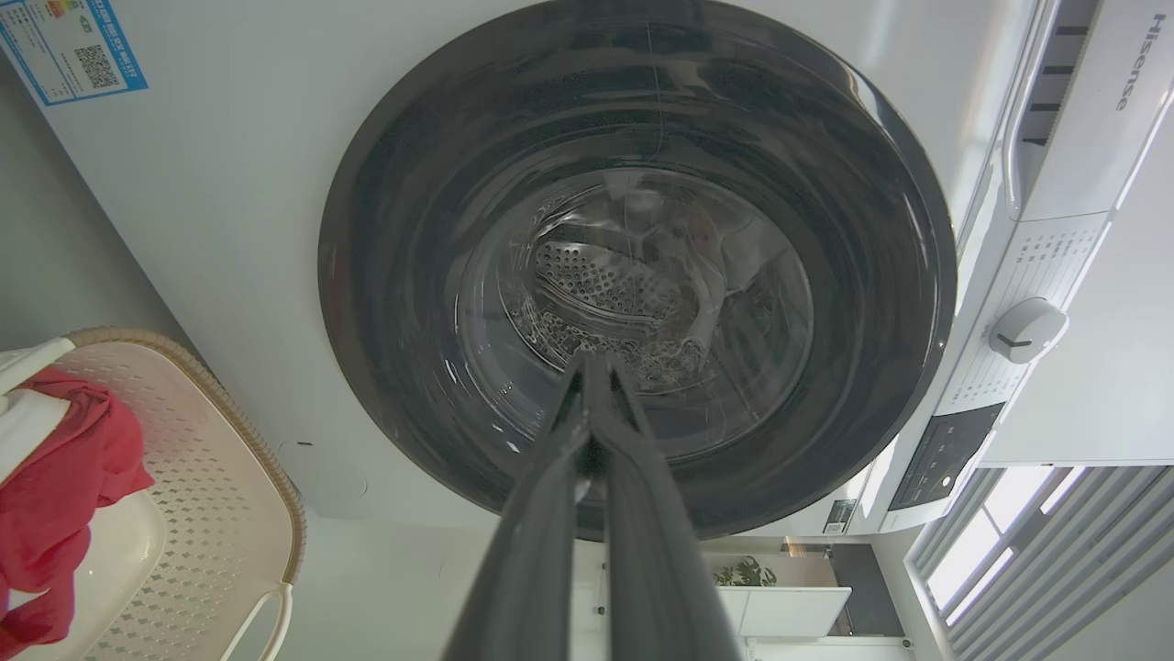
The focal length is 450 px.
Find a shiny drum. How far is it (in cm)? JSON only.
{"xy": [605, 290], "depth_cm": 41.2}
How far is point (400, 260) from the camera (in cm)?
33.9
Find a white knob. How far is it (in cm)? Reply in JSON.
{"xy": [1027, 329], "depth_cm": 34.9}
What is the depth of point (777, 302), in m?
0.356
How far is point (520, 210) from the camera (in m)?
0.344
